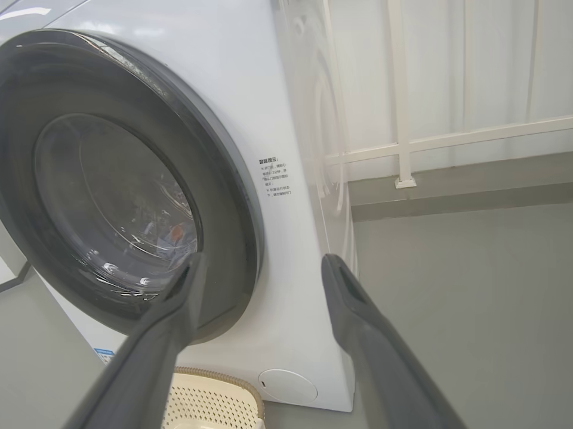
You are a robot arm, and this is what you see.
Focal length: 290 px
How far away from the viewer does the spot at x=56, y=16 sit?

Looking through the camera, the spot at x=56, y=16 is about 30.8 centimetres away.

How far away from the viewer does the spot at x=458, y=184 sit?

Looking through the camera, the spot at x=458, y=184 is about 117.1 centimetres away.

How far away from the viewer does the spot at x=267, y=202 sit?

Looking through the camera, the spot at x=267, y=202 is about 35.9 centimetres away.

